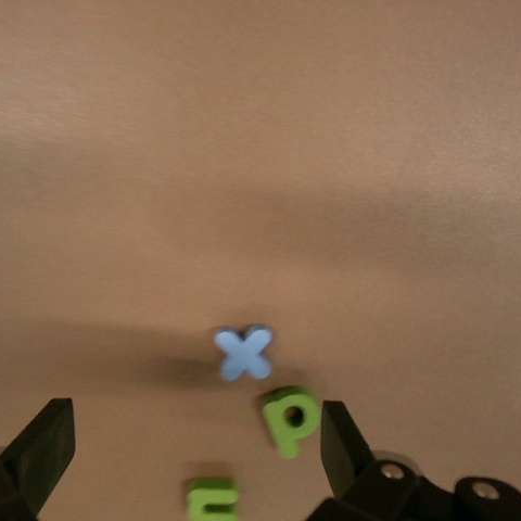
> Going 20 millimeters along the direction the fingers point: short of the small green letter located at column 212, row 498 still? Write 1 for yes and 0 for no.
1
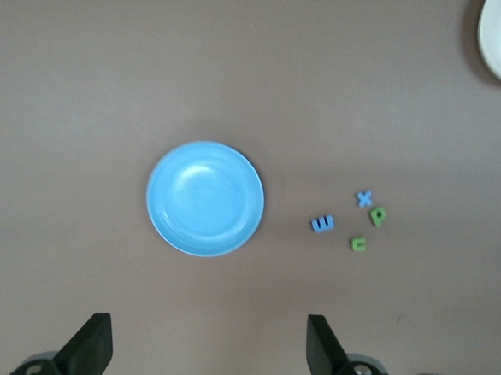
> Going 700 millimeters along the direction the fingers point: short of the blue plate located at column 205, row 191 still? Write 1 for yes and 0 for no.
0
